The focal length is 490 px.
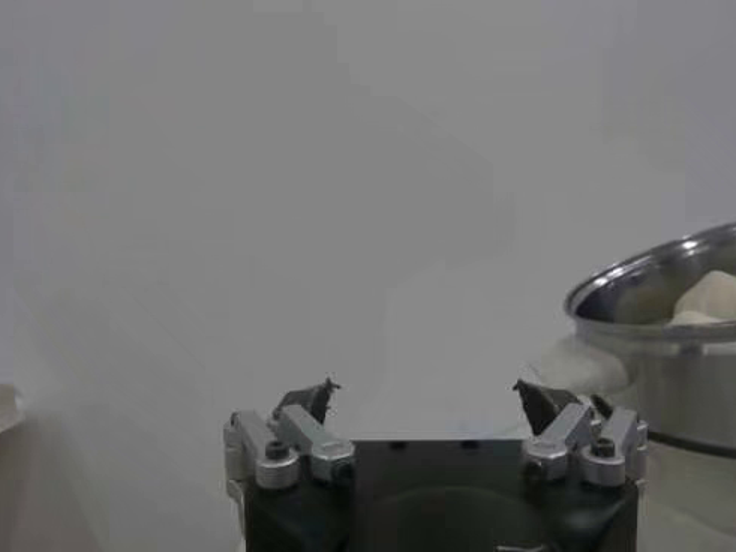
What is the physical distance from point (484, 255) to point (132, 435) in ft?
1.715

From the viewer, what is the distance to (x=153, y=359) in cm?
65.4

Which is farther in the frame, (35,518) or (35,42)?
(35,518)

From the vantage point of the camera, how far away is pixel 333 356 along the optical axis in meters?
0.662

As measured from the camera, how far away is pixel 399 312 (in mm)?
657

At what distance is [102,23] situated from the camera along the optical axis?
1.987ft

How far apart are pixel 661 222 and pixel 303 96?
506 mm

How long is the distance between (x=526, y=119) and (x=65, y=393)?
0.695 metres

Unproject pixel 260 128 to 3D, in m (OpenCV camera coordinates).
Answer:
(-0.133, -0.184, 0.624)

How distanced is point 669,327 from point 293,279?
0.472 metres

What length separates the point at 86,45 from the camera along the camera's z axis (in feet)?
1.994

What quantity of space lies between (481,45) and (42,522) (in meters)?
0.850

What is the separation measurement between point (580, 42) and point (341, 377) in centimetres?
53.9

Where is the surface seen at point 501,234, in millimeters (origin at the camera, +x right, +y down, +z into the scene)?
(178, -55, 647)

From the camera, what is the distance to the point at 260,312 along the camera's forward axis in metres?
0.651

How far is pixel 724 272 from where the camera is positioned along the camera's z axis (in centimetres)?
40.8

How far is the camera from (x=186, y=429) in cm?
66.8

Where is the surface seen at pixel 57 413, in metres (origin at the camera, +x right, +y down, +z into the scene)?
(-0.400, 0.177, 0.659)

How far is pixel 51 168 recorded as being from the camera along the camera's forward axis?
62.3 cm
